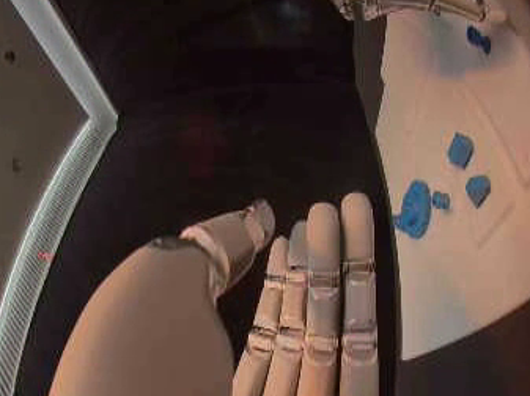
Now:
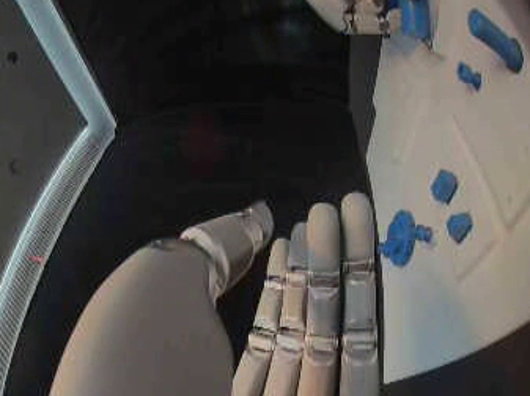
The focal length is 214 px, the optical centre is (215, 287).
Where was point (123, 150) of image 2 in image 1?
[125, 142]
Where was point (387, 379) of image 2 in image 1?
[403, 356]
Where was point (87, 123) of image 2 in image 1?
[88, 117]
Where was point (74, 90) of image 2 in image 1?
[75, 85]
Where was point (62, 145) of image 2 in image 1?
[64, 141]
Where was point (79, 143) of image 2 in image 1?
[81, 138]
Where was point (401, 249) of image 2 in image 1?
[417, 219]
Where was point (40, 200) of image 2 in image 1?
[44, 196]
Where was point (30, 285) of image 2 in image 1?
[37, 281]
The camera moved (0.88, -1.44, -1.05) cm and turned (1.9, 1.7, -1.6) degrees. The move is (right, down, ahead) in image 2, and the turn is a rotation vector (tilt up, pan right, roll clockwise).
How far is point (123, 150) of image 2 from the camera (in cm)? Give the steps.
Match in image 1: (125, 142)
Lens distortion: too large to triangulate
Depth by eye ~ 131.2 cm
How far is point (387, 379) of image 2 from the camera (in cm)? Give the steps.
Match in image 1: (403, 356)
Lens distortion: too large to triangulate
Depth by eye ~ 22.5 cm
